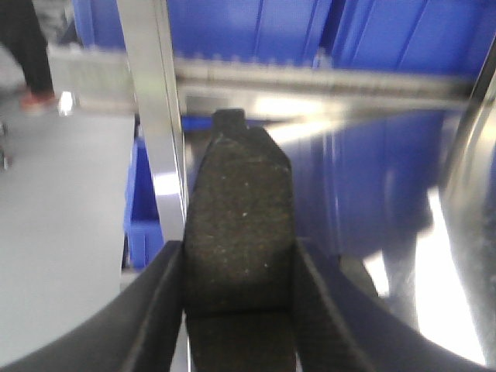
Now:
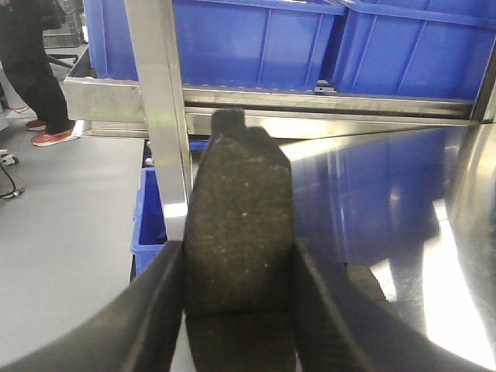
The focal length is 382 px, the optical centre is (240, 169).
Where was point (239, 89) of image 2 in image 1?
[233, 63]
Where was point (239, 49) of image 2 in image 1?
[235, 18]
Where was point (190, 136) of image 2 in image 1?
[182, 114]
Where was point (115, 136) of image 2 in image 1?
[102, 109]
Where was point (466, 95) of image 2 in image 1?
[468, 74]
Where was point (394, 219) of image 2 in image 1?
[388, 208]
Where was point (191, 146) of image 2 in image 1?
[184, 125]
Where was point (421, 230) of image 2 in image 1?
[414, 221]
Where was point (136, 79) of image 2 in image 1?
[124, 48]
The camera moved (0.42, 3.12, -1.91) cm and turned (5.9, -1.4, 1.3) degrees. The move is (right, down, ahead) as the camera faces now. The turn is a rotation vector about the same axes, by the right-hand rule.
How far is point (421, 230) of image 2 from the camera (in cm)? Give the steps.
Match in image 1: (414, 221)
Lens distortion: small
Corrected for the turn = (414, 221) rotated by (-5.9, 1.4, -1.3) degrees = (431, 258)
Shift in y = 258 - 230 = 28 px
Pixels from centre = 258 - 169 = 89 px
Depth = (focal length × move down - pixels from centre × move ahead) / shift = (382 × 3.12 - 89 × (-1.91)) / 28 = (1191.84 - (-169.99)) / 28 = 1361.83 / 28 = 48.6 cm
